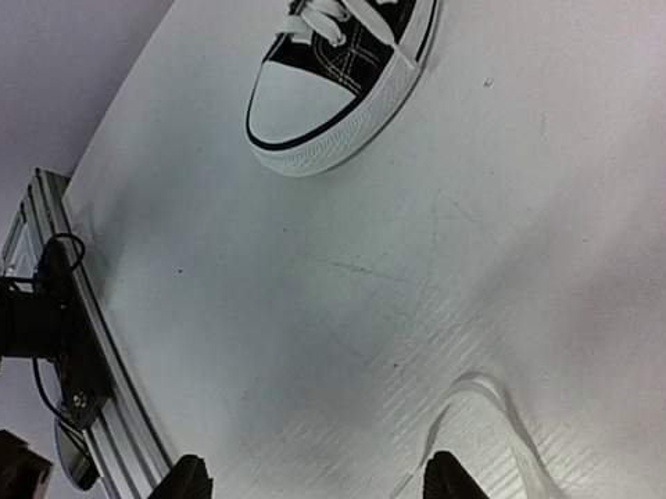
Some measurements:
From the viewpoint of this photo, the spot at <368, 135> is 252 mm away.
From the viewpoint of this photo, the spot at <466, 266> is 223 mm away.
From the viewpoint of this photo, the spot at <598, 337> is 183 mm away.
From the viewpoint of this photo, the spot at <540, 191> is 207 mm away.
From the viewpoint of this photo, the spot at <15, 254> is 511 mm away.
